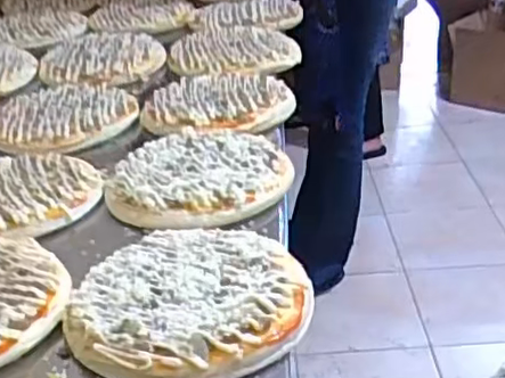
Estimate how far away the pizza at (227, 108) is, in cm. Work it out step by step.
Edges: (142, 106), (296, 101)
Actual size ≈ 20.0 cm
Size in the image = √((296 - 142)² + (106 - 101)²) = 154 px
Focal length ≈ 720 px
Distance = focal length × actual size / size in the image = 720 × 20.0 / 154 = 93.5 cm
